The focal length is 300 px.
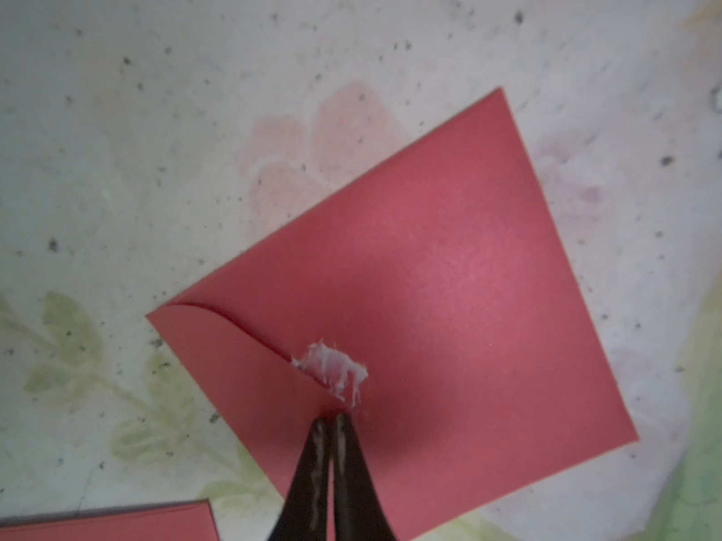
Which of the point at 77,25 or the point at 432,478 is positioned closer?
the point at 77,25

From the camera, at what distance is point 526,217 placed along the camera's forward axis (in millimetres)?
86

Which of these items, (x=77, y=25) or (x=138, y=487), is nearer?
(x=77, y=25)

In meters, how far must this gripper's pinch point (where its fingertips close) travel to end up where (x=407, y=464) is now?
0.027

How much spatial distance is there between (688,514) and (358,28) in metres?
0.180

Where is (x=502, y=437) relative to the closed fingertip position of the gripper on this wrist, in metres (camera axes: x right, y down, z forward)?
(0.054, 0.002, 0.007)

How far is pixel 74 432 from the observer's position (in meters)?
0.090

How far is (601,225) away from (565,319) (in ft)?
0.086

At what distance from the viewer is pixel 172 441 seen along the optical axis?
9.4 centimetres

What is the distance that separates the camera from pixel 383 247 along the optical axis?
0.275ft

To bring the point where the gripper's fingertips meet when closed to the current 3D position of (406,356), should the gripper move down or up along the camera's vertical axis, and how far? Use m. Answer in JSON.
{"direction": "up", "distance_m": 0.025}

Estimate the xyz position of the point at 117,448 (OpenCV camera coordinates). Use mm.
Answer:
(-80, 55, 93)

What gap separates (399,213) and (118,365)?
9.3cm

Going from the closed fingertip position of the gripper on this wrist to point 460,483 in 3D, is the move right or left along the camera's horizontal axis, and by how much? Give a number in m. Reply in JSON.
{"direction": "right", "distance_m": 0.042}

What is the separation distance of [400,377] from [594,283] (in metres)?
0.060

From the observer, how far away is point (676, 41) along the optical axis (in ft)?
0.259

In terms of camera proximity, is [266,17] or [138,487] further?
[138,487]

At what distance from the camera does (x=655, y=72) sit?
0.080 m

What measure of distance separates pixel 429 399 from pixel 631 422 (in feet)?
0.215

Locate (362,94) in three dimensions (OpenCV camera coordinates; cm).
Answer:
(0.0, -4.1, 7.4)

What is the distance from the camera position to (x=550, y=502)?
113 mm

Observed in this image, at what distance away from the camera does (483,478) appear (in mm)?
107

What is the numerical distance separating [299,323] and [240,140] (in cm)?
4.9

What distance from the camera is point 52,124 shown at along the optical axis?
68 millimetres

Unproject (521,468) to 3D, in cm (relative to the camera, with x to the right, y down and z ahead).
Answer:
(5.2, 6.1, 10.7)
